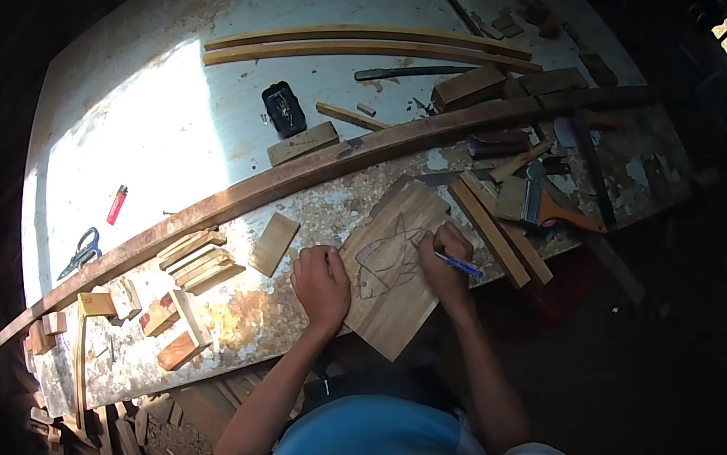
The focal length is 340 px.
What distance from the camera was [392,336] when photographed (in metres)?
0.463

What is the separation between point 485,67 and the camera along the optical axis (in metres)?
0.526

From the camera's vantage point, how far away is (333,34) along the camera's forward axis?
0.609 metres

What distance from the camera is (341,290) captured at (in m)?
0.452

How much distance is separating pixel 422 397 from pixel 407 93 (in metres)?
1.030

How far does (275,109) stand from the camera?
57.3 cm

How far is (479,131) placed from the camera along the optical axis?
20.96 inches

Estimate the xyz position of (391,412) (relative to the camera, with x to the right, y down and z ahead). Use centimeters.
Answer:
(3.0, 21.6, 34.9)

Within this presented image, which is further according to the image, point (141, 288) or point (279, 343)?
point (141, 288)

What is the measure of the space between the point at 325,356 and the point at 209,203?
91.7 cm

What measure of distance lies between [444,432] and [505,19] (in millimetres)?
839

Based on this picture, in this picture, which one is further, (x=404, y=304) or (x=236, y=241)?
(x=236, y=241)

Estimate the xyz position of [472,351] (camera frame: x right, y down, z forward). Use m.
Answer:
(0.137, 0.154, 0.385)

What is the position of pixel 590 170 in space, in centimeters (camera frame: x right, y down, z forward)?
(42.4, -12.4, 52.5)

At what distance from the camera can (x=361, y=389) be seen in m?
1.207

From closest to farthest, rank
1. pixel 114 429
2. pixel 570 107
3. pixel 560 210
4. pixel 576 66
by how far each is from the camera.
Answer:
1. pixel 560 210
2. pixel 570 107
3. pixel 576 66
4. pixel 114 429

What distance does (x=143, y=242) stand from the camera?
504 mm

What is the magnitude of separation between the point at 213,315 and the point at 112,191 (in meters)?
0.405

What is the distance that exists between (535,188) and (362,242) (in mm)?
282

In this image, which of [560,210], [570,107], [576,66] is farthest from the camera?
[576,66]

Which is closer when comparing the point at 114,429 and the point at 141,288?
the point at 141,288

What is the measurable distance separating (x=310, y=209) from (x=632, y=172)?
0.661 metres

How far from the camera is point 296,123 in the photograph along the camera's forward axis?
571 millimetres
